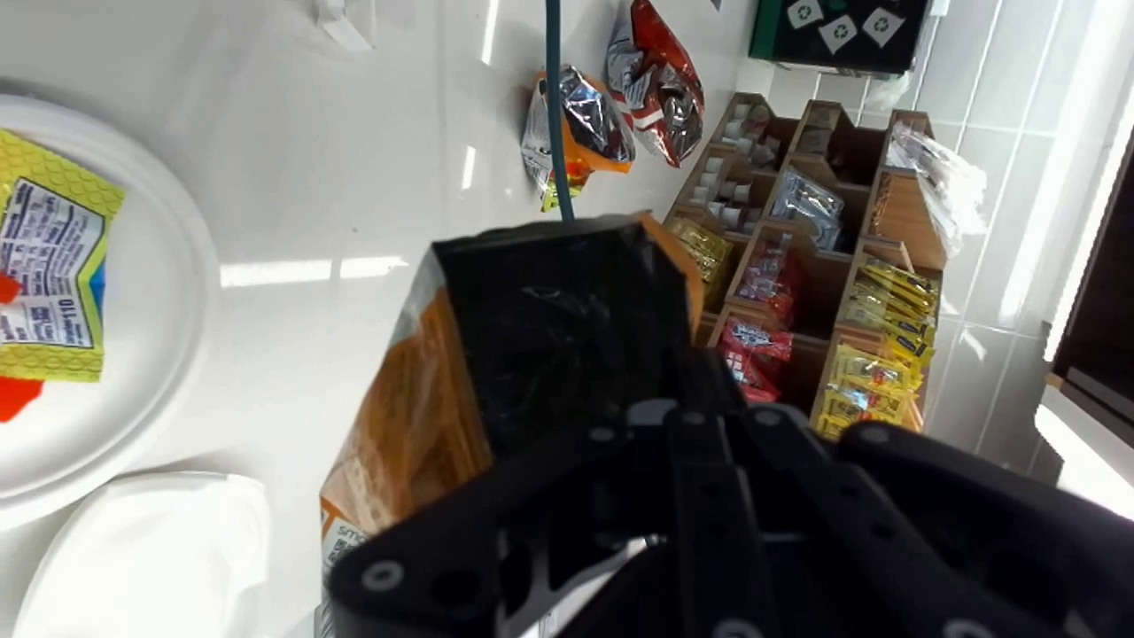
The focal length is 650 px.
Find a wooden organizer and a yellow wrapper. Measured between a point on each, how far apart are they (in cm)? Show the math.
Wooden organizer: at (797, 230), depth ~ 92.0 cm
Yellow wrapper: at (52, 265), depth ~ 22.6 cm
Offset in the image plane ~ 51.2 cm
Depth offset = 92.0 - 22.6 = 69.4 cm
Distance = sqrt(offset in the image plane**2 + depth offset**2) = sqrt(51.2**2 + 69.4**2) = 86.2 cm
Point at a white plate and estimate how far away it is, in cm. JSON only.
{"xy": [190, 355], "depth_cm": 28.4}
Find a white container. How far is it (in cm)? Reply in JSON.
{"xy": [151, 559], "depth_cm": 29.4}
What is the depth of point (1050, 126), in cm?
127.2
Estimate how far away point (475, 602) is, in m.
0.09
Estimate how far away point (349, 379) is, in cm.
40.1
